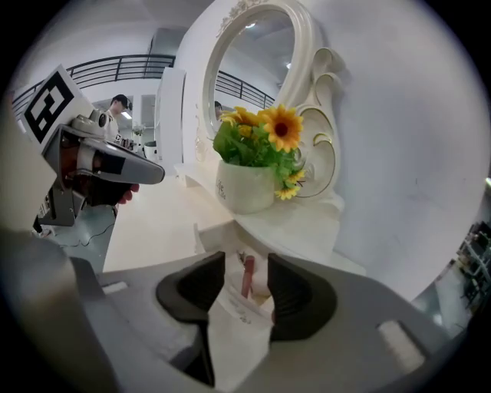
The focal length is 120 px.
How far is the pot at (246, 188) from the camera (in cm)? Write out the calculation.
Actual span ≈ 7.6 cm
Opposite edges: (240, 214), (248, 166)
Apparent span = √((248 - 240)² + (214 - 166)²) = 49 px
Distance from the camera = focal length × actual span / apparent span = 120 × 7.6 / 49 = 18.6 cm
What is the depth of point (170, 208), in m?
0.347
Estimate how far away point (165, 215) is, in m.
0.311
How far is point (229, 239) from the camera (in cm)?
22.4
